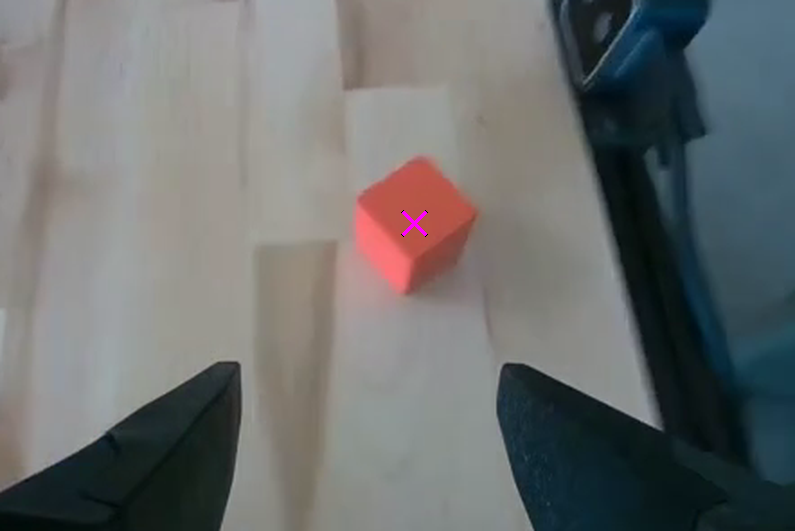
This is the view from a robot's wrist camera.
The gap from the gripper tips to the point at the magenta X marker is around 8.8 cm.
